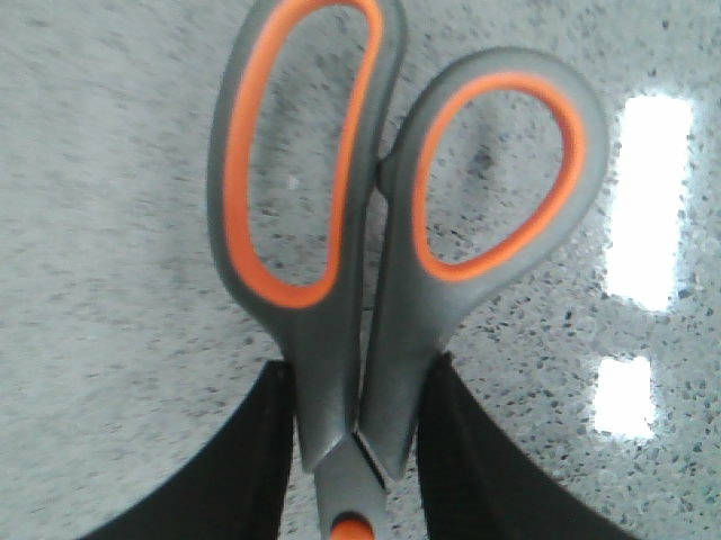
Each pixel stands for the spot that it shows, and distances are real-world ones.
[request] Calculate the distance from the spot at pixel (77, 113) to the spot at pixel (77, 272). Reply in plain English.
[reply] That's roughly 62 mm.
[request] Check whether the distance from the camera to the spot at pixel (77, 272) is below 470 mm. Write 1 for yes and 0 for no.
[reply] 1
[request] Find the distance between the spot at pixel (77, 113) and the camera. Reply in plain English.
[reply] Approximately 213 mm.
[request] Are the camera and the spot at pixel (248, 46) more than 80 mm apart? Write 1 for yes and 0 for no.
[reply] 1
